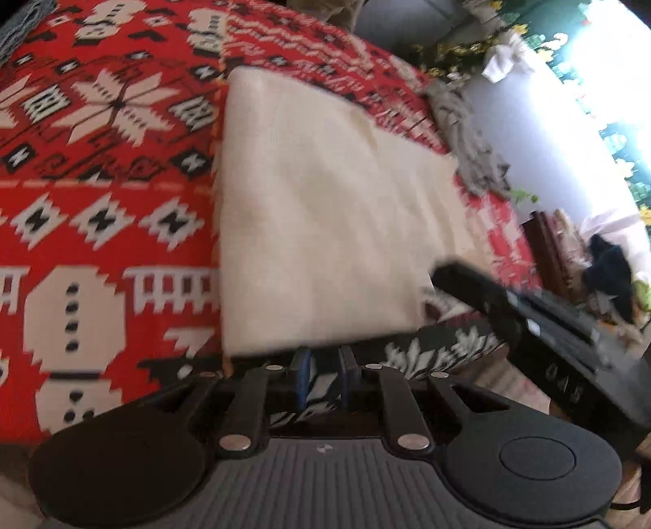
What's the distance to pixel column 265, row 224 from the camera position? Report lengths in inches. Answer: around 6.2 inches
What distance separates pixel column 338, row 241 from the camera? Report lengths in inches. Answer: around 7.2 inches
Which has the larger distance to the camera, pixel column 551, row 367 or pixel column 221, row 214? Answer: pixel column 221, row 214
